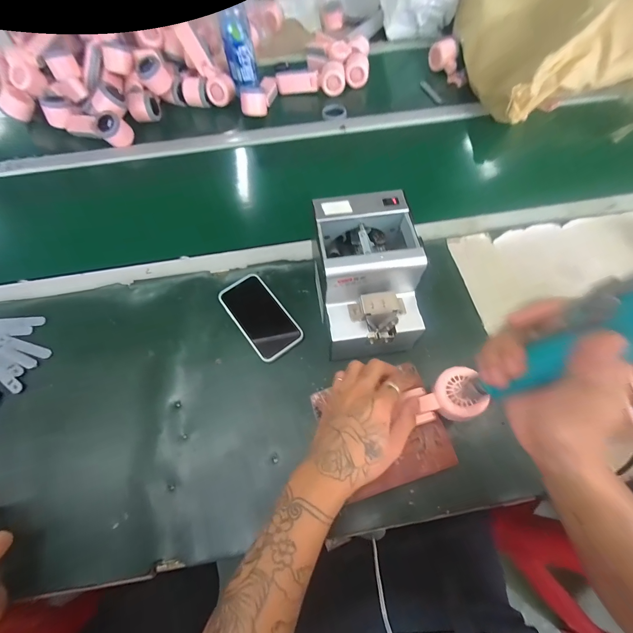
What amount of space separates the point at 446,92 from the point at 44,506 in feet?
3.75

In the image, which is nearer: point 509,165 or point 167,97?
point 167,97

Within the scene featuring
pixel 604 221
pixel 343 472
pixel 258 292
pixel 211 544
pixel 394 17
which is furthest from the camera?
pixel 394 17

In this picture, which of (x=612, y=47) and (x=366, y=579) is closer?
(x=366, y=579)

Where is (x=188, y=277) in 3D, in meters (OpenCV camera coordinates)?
(-0.219, -0.066, 0.534)

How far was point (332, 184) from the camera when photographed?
0.95m

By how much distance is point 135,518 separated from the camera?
1.238ft

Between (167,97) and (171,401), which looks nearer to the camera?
(171,401)

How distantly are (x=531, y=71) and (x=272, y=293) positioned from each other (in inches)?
27.98

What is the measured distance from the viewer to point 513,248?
0.55 meters

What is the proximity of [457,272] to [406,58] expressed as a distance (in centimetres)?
82.4

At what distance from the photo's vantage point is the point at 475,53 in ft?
2.48

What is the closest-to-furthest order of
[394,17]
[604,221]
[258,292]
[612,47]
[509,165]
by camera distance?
1. [258,292]
2. [604,221]
3. [612,47]
4. [394,17]
5. [509,165]

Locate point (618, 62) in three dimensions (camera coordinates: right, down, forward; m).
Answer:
(0.628, -0.528, 0.648)

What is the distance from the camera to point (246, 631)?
0.852 ft

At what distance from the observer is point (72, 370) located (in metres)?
0.47

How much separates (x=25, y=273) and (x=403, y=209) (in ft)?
4.31

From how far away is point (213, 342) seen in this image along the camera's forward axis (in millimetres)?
477

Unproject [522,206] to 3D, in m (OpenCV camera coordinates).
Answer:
(0.719, -0.383, 1.086)

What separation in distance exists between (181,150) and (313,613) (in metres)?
0.91

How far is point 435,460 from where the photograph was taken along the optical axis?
0.37m

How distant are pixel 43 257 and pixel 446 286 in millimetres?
1355

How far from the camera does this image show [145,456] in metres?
0.41
